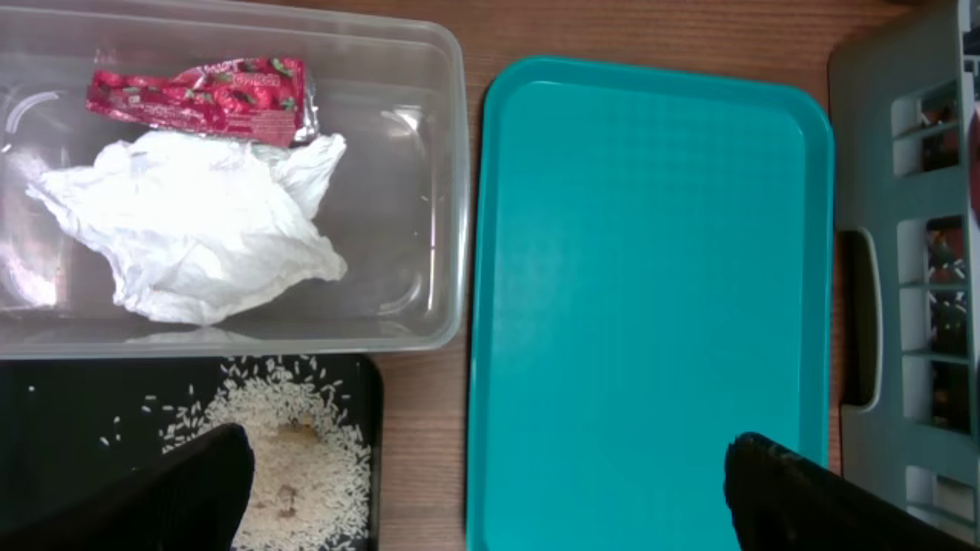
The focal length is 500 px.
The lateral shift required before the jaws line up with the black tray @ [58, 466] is 0.292 m to the left.
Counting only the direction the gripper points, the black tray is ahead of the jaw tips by 0.171 m.
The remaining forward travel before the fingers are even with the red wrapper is 0.268 m.
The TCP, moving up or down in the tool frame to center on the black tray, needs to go 0.189 m down.
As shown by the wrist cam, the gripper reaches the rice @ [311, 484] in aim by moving down.
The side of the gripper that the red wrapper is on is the left.
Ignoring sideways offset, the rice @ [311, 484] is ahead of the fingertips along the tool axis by 0.183 m.
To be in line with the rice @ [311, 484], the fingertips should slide 0.129 m to the left.
